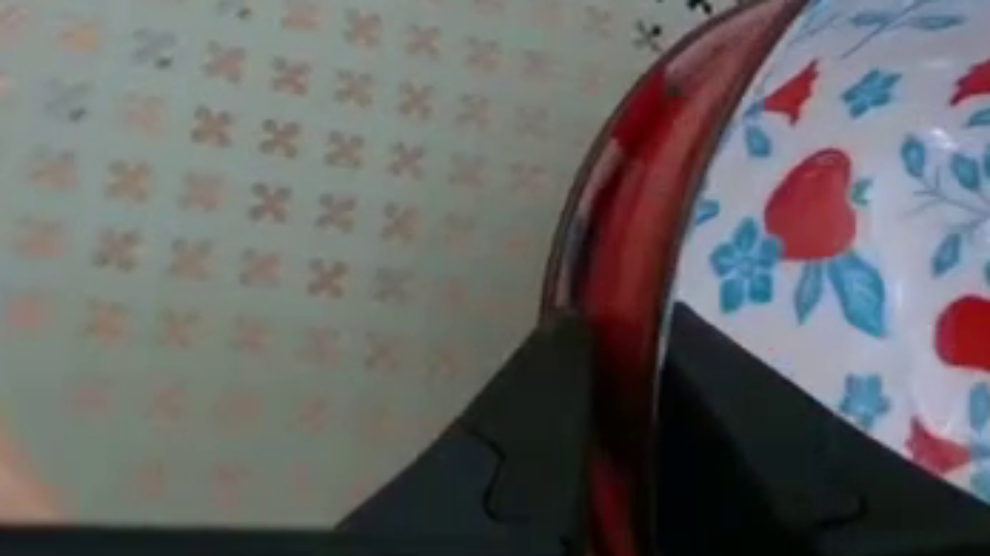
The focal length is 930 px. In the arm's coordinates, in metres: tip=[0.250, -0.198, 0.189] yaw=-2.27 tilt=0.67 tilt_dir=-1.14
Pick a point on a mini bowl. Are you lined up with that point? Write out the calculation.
Mini bowl: at (971, 206)
Where the gripper would land if lowered vertically: (475, 358)
Error right in the image ≈ 0.077 m
Error up in the image ≈ 0.025 m
Image right, in the arm's axes = (cos(yaw), sin(yaw)) = (cos(-2.27), sin(-2.27)) = (-0.644, -0.765)
Image up, in the arm's axes = (-sin(yaw), cos(yaw)) = (0.765, -0.644)
Move = error right × image right + error up × image up = 0.077 × (-0.644, -0.765) + 0.025 × (0.765, -0.644) = (-0.030, -0.075) m
Target = tip + move = (0.250, -0.198) + (-0.030, -0.075) = (0.220, -0.273) m
Distance to move = √((-0.030)² + (-0.075)²) = 0.081 m
Lined up (within 0.02 m)? 0.081 ≥ 0.02, so no
